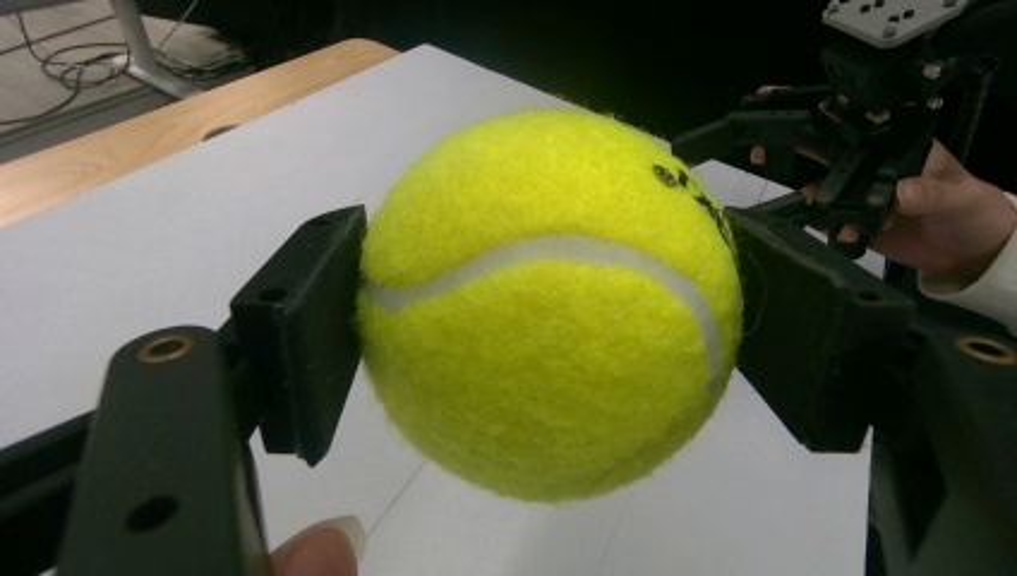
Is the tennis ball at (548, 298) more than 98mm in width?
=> nope
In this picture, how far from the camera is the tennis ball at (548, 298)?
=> 77mm
